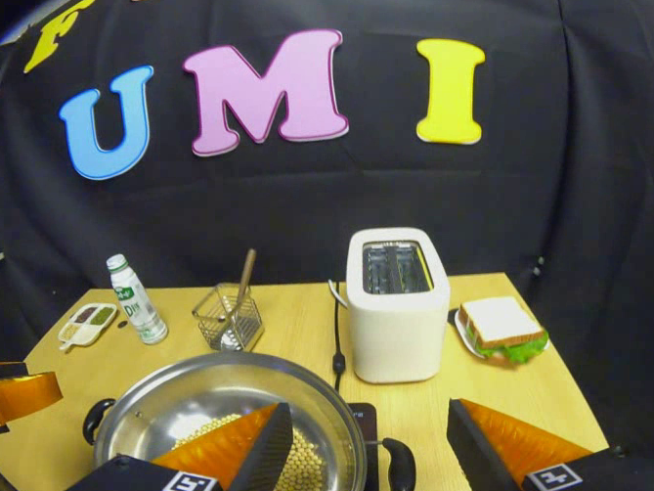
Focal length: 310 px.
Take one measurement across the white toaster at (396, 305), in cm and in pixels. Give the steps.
Actual size ≈ 11.7 cm
Edges: (348, 305), (449, 305)
Apparent size = 449 - 348 = 101 px
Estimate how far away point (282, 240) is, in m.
0.785
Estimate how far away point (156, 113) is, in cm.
56.3
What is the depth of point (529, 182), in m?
0.770
